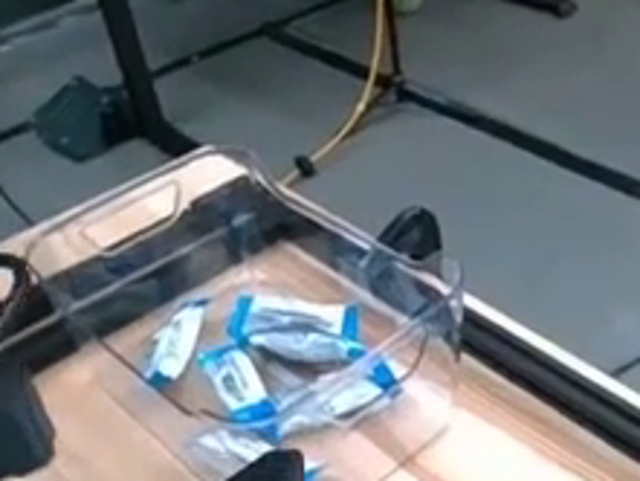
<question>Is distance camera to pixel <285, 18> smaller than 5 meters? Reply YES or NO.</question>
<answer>YES</answer>
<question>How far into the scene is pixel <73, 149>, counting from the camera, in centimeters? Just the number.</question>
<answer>297.9</answer>
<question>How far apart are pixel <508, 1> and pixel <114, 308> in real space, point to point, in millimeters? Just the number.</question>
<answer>3019</answer>
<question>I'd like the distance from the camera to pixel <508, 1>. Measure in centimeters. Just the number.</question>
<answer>346.1</answer>
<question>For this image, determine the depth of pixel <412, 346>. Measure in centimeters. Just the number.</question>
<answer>63.0</answer>
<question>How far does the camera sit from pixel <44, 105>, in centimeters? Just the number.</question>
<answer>323.3</answer>
